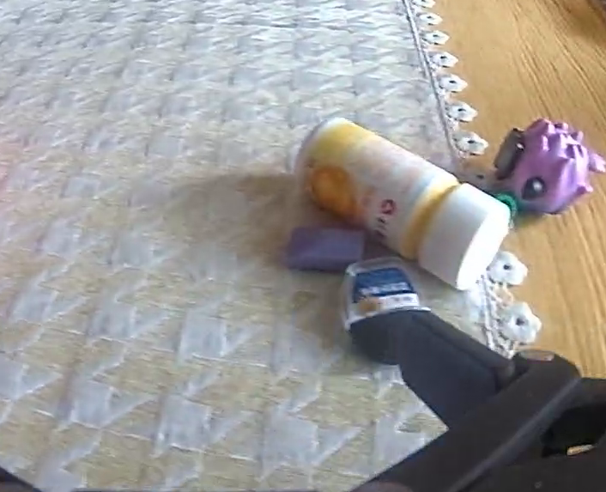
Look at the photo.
- Which has the larger depth value, pixel (367, 94) or pixel (506, 274)? Tell me briefly.
- Pixel (367, 94), it's more distant.
- Estimate the camera's range to pixel (248, 482). No need to be exact. Tell me briefly.
- It's about 0.24 m away.
- Give me the direct distance from pixel (228, 428) to pixel (164, 312). No need to be exact. Tell me briefly.
- It's about 0.07 m.
- What's the depth of pixel (164, 312) in this frame? No need to be exact. Tell me briefly.
- Estimated at 0.30 m.
- If you measured from the camera, would pixel (267, 365) or pixel (598, 197) be closer? Tell me briefly.
- Pixel (267, 365), by the look of it.
